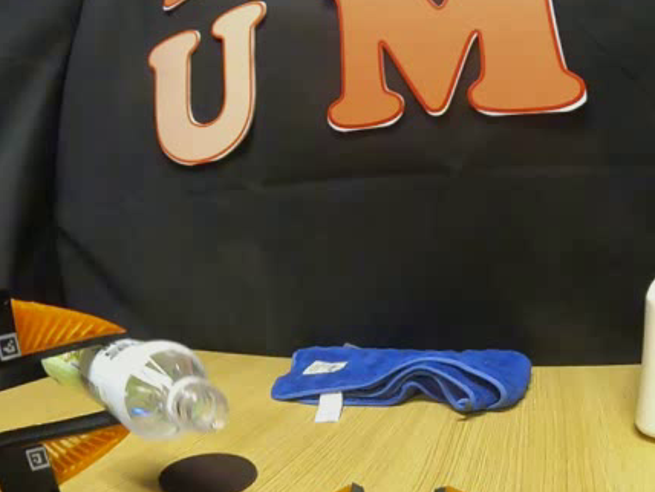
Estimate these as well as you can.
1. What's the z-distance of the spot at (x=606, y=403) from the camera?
457 millimeters from the camera.
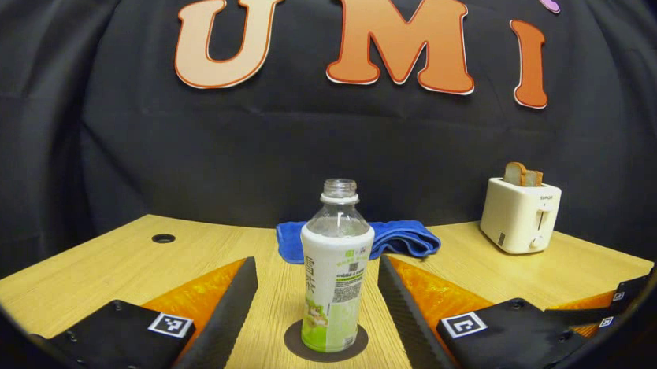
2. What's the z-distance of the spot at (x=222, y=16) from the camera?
454 millimeters from the camera.
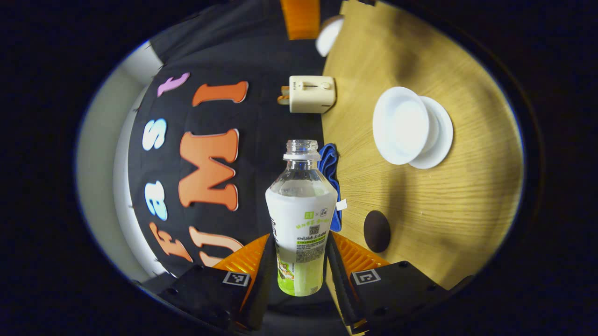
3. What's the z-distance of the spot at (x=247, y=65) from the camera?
516 millimeters from the camera.
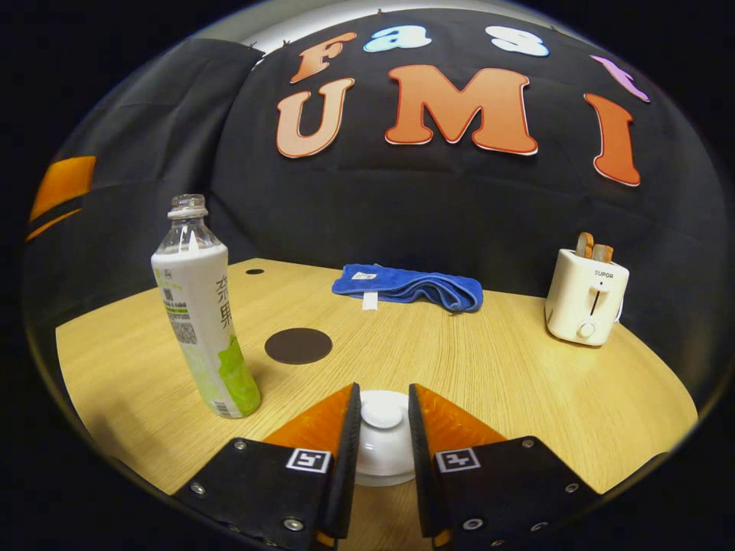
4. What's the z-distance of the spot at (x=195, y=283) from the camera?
128 millimeters from the camera.
